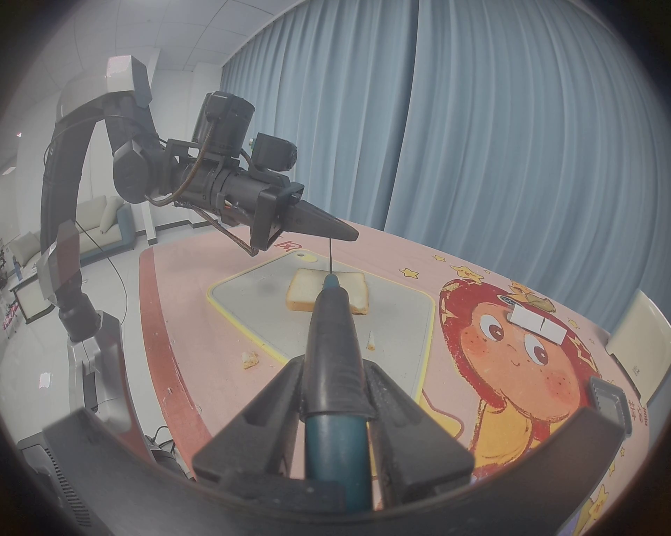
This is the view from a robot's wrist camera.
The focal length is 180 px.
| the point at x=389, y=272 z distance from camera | 313 millimeters |
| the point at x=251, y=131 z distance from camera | 1592 millimeters |
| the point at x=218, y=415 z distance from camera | 90 millimeters |
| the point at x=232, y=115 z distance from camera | 125 millimeters |
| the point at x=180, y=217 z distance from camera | 2545 millimeters |
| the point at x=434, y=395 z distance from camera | 121 millimeters |
